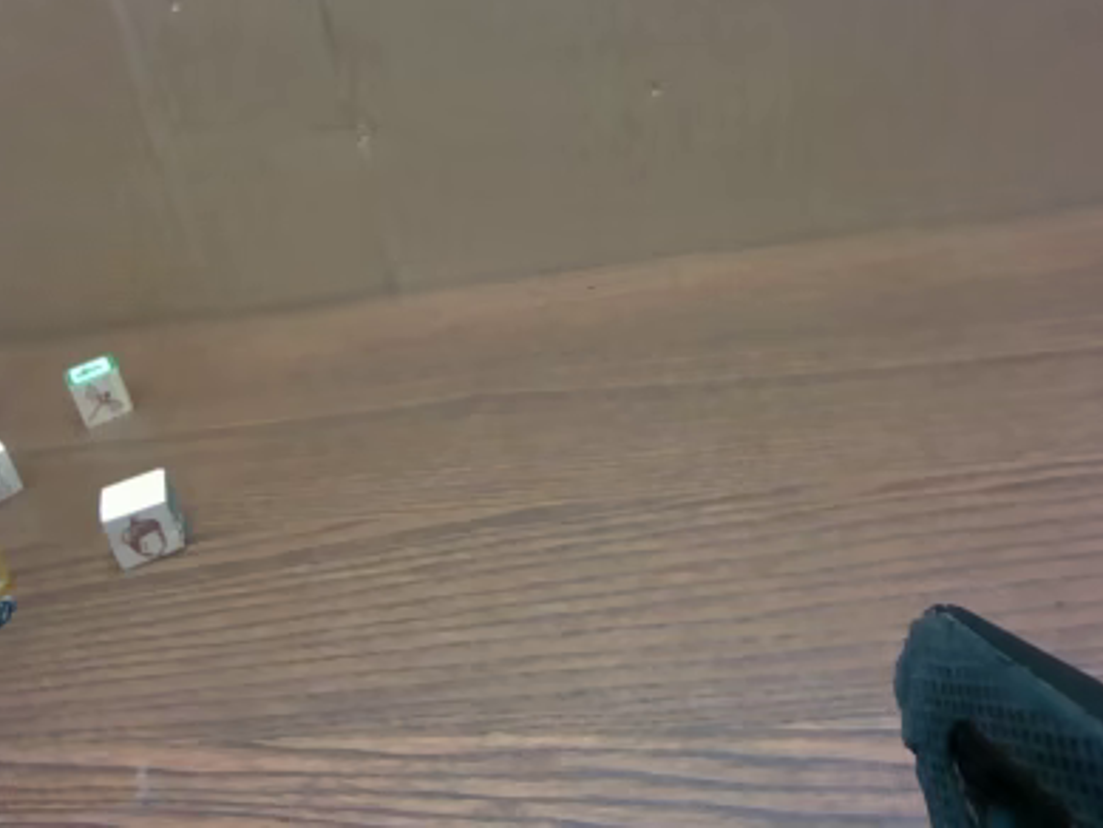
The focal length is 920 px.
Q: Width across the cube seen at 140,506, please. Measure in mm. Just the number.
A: 34
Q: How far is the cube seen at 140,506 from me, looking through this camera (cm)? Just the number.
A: 41.8
